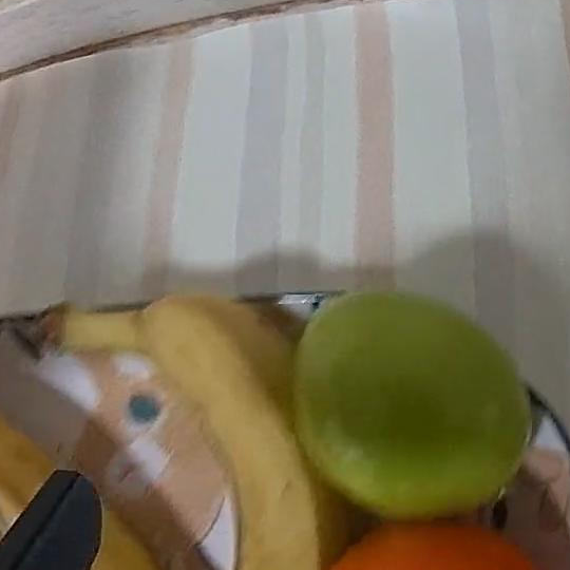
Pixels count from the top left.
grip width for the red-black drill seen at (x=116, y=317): not in this picture
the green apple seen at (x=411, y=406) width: 5.8 cm
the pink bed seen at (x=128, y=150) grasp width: no pink bed visible
